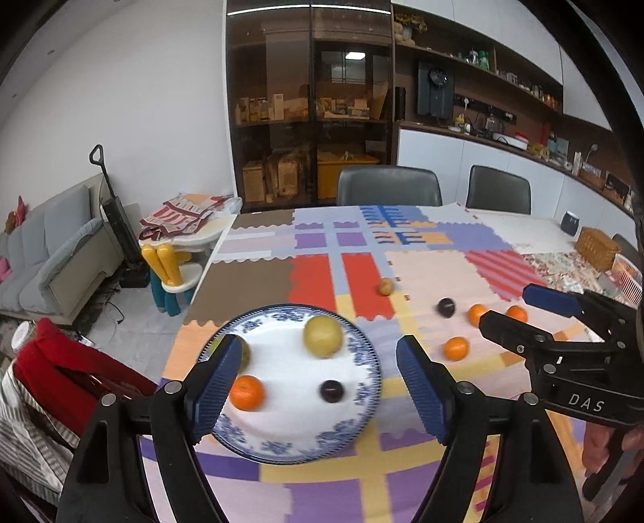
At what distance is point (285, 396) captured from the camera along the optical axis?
246 millimetres

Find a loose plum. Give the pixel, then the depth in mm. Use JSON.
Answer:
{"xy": [446, 308], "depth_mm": 329}

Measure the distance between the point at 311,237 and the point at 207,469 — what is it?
18.57 inches

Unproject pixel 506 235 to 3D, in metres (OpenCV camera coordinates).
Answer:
(0.552, -0.112, 0.572)

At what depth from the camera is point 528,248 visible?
51.9cm

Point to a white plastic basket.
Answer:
[628, 278]

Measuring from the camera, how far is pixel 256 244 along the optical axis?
0.524 metres

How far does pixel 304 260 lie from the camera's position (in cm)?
46.8

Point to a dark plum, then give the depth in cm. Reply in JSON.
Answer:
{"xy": [332, 390], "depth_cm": 23.2}

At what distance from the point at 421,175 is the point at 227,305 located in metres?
0.715

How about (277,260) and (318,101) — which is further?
(318,101)

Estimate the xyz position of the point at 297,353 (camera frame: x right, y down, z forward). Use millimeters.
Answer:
(-27, 98, 294)

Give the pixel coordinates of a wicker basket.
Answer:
(596,246)

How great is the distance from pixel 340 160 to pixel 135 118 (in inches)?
56.74

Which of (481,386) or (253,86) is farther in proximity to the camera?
(253,86)

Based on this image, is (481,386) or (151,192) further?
(151,192)

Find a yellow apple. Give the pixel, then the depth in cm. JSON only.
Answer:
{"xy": [322, 336], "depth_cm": 26.8}

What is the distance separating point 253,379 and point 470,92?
202.3 cm

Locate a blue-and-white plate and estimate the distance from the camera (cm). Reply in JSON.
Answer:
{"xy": [364, 354], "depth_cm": 28.2}

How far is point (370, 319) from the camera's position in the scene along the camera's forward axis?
343mm

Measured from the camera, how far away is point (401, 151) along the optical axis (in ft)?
3.487

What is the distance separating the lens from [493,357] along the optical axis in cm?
26.8

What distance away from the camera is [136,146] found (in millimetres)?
1197
